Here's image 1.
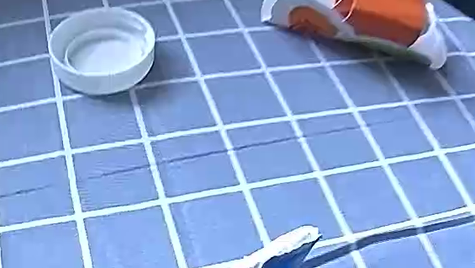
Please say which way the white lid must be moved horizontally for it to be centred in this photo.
right
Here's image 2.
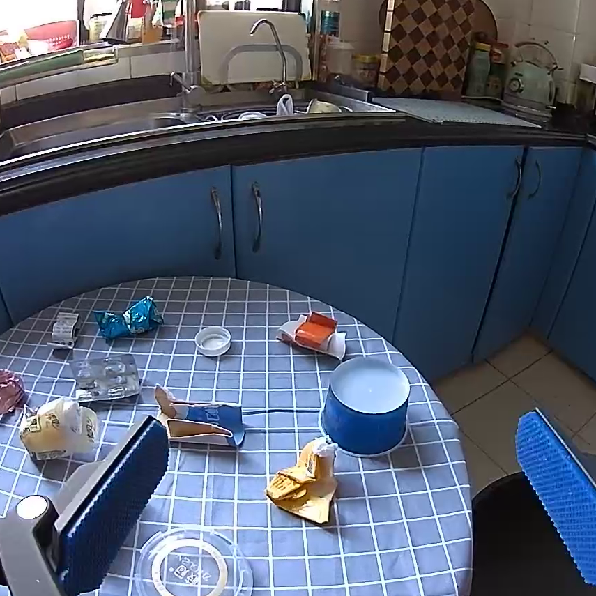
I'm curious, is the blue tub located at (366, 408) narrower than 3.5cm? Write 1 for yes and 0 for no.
0
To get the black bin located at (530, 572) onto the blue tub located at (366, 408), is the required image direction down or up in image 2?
up
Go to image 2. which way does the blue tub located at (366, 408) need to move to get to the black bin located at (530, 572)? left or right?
right
